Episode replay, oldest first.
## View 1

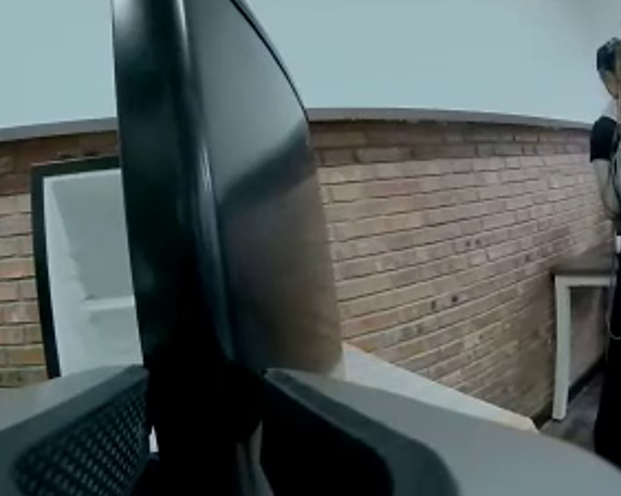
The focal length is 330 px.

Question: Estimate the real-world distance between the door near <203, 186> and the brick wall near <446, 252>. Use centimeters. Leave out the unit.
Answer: 124.9

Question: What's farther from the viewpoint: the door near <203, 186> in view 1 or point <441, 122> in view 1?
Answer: point <441, 122> in view 1

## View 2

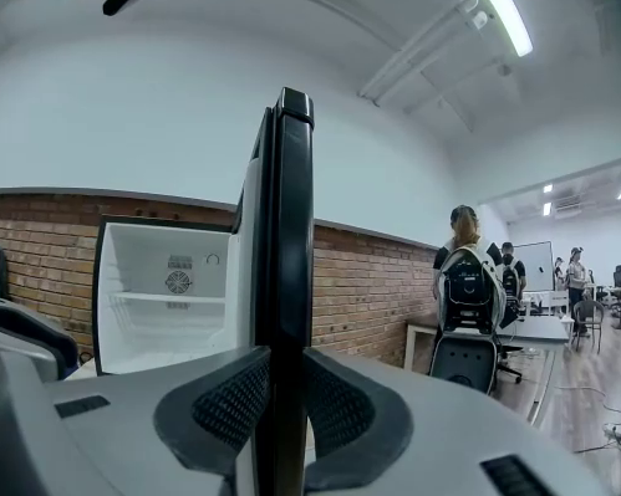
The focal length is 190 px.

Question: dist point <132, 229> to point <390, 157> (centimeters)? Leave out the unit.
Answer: 181.7

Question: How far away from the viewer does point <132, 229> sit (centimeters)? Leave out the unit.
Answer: 38.4

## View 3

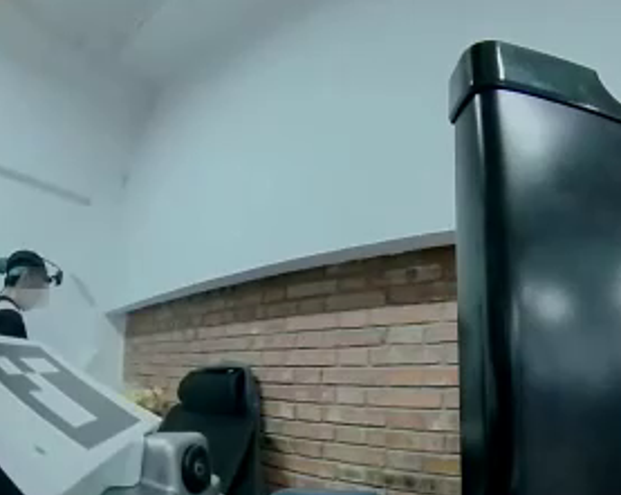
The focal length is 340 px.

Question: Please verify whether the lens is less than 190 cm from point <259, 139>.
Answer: Yes.

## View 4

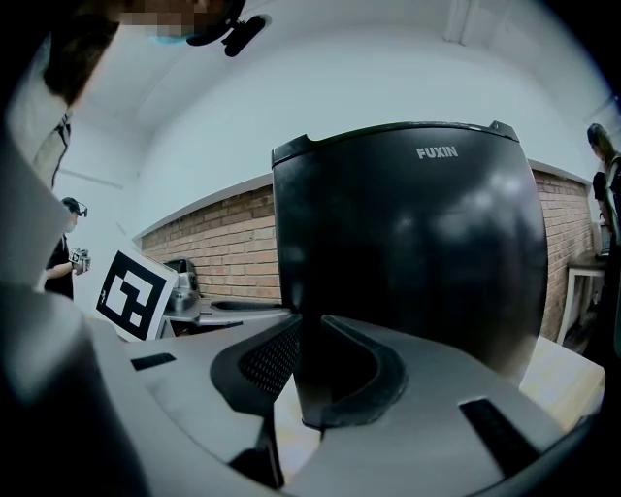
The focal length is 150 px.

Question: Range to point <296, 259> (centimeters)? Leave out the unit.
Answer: 16.2

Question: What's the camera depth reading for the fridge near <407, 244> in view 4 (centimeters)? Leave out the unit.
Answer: 13.3

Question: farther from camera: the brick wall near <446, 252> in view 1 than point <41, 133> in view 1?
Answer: Yes.

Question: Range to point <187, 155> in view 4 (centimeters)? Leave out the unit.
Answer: 77.9

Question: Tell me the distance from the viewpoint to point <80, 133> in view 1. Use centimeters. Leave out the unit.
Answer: 72.7

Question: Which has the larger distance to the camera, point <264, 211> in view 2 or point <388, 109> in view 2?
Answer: point <388, 109> in view 2

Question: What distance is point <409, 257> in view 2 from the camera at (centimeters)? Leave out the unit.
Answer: 164.2

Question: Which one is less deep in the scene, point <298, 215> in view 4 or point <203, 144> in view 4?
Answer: point <298, 215> in view 4

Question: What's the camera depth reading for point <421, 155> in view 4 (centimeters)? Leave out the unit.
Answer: 12.3

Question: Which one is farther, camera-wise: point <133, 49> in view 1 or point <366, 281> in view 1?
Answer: point <366, 281> in view 1

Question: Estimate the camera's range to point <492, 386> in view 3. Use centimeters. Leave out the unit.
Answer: 9.4

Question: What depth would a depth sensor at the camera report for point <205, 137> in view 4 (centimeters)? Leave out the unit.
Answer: 73.6

